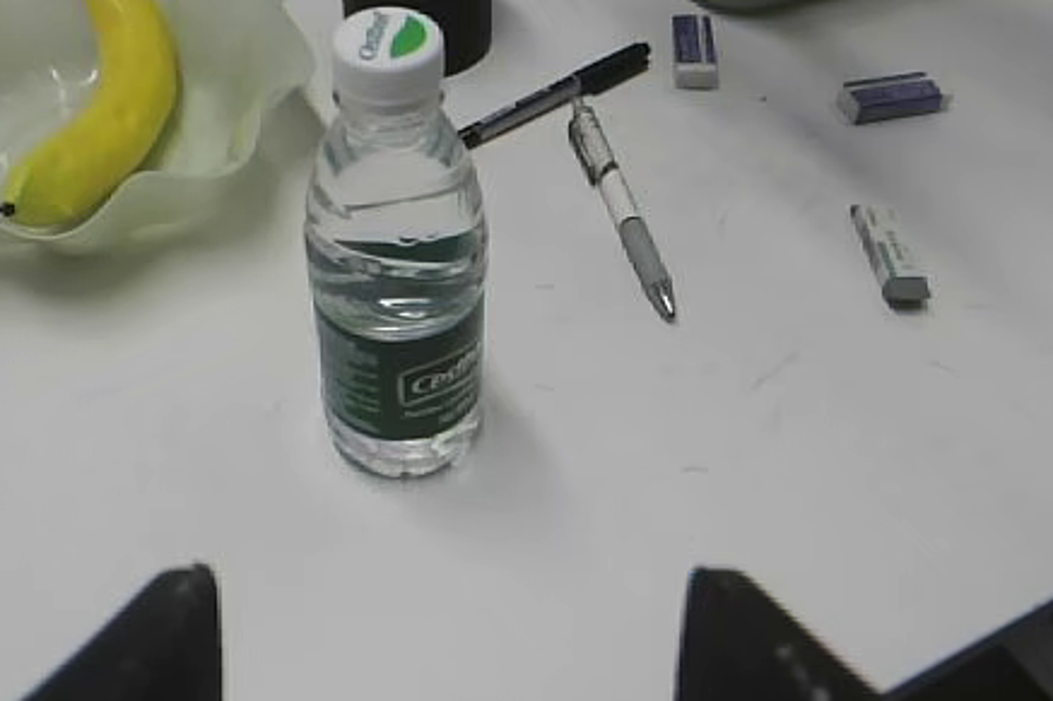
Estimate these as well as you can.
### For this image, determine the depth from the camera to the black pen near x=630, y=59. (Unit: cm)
60.0 centimeters.

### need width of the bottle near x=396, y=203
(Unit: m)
0.055 meters.

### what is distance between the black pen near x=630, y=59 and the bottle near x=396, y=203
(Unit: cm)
29.8 centimeters.

